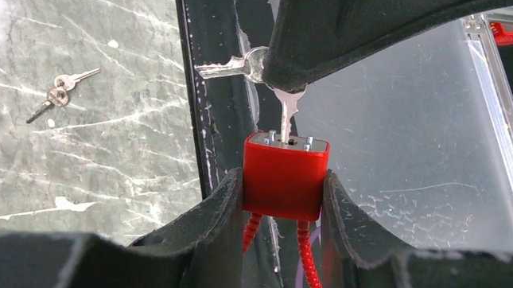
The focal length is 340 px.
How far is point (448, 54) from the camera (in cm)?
60.8
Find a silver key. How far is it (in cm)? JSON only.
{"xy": [66, 80], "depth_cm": 34.9}
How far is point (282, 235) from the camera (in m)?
0.396
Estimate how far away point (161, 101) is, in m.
0.385
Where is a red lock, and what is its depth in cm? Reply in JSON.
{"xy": [283, 166], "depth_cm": 13.1}
